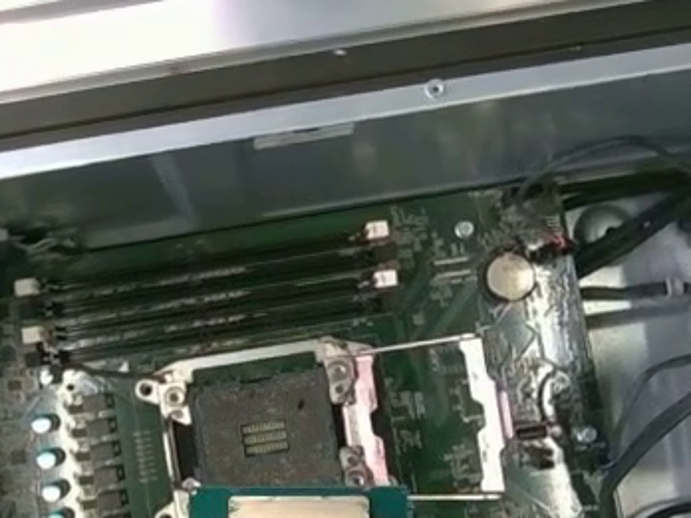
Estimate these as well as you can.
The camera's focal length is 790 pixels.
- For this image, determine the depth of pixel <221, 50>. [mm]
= 376
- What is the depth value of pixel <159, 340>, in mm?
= 329
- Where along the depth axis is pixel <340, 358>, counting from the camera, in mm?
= 331
